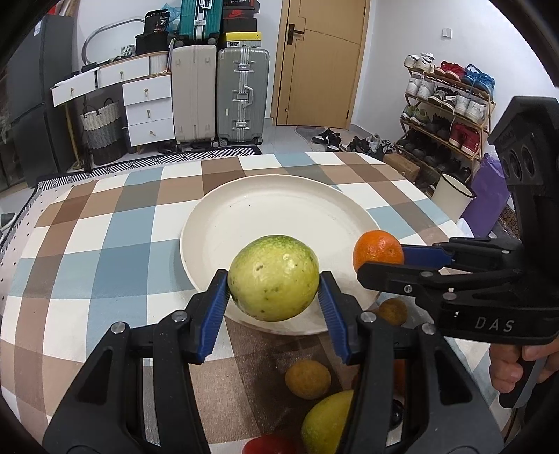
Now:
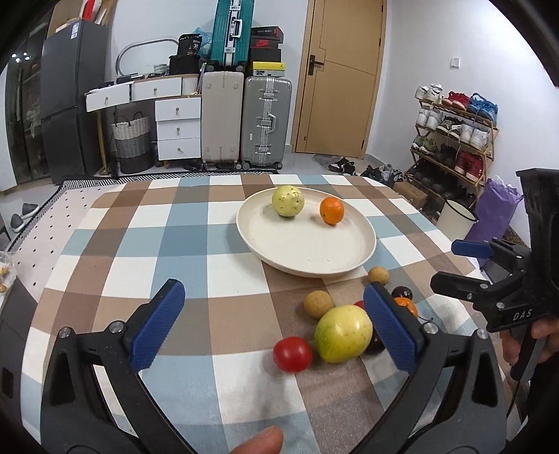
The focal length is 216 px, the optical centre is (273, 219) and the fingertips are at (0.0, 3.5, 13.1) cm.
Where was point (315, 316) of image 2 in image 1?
[302, 398]
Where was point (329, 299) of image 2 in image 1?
[323, 372]
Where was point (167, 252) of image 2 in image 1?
[102, 290]
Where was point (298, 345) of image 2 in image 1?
[276, 451]
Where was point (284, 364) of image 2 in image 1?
out of view
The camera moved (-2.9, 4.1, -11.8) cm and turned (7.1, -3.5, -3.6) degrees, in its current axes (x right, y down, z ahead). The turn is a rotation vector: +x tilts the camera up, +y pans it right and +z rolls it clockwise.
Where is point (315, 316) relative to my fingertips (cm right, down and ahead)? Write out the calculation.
Match in image 1: (302, 398)
Lens distortion: too large to triangulate
Estimated depth ~ 22.9 cm
Right of the camera ~ 4.9 cm
Down from the camera ~ 11.3 cm
Offset = (right, down, depth) - fingertips = (4.9, 11.3, 22.9) - (0.0, 3.5, 13.1) = (4.9, 7.8, 9.8) cm
Between the fingers? no
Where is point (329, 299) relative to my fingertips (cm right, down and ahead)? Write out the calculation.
Match in image 1: (323, 372)
Lens distortion: too large to triangulate
Estimated depth ~ 23.3 cm
Right of the camera ~ 6.5 cm
Down from the camera ~ 9.3 cm
Offset = (right, down, depth) - fingertips = (6.5, 9.3, 23.3) - (0.0, 3.5, 13.1) = (6.5, 5.8, 10.2) cm
Between the fingers? no
